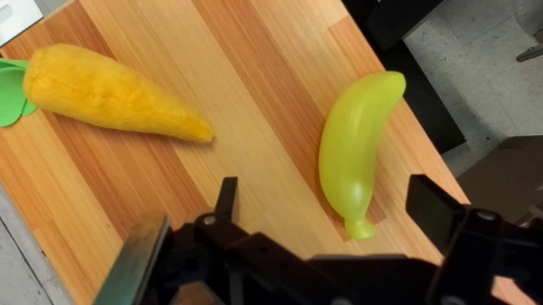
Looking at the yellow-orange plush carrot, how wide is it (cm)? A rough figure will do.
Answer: around 4 cm
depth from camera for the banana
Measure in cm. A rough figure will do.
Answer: around 19 cm
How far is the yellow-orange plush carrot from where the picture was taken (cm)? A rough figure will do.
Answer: around 18 cm
